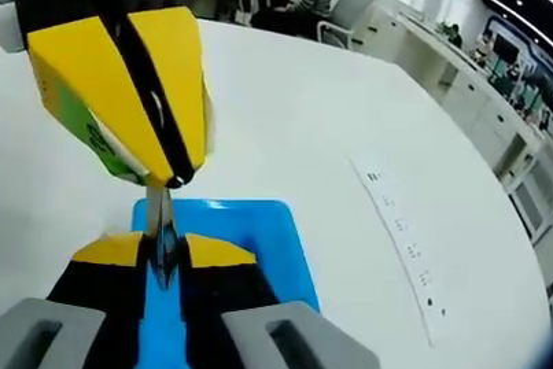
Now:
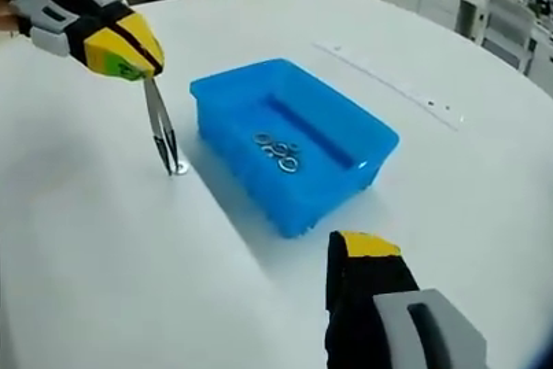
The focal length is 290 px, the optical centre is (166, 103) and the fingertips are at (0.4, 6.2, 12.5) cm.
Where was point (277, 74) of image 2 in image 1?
[268, 226]
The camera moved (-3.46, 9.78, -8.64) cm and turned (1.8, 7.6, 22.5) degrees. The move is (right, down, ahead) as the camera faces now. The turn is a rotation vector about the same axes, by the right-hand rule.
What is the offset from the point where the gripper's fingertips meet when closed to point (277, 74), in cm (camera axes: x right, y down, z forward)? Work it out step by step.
In image 1: (268, 226)
Lens distortion: large, but it has little effect on this depth
Without the rotation = (268, 226) rotated by (-1.8, -7.6, -22.5) degrees = (267, 191)
Shift in y = 191 - 74 = 117 px
Pixels from centre = 191 - 103 = 88 px
Depth = (focal length * move down - pixels from centre * move ahead) / shift = (290 * 9.78 - 88 * (-8.64)) / 117 = (2836.2 - (-760.32)) / 117 = 3596.52 / 117 = 30.7 cm
Right of the camera: about 12.5 cm
Down from the camera: about -3.2 cm
From the fingertips = (right, down, depth) - fingertips = (12.5, -3.2, 30.7) - (0.4, 6.2, 12.5) = (12.1, -9.4, 18.2) cm
If I closed now, would that point be between the fingertips? no
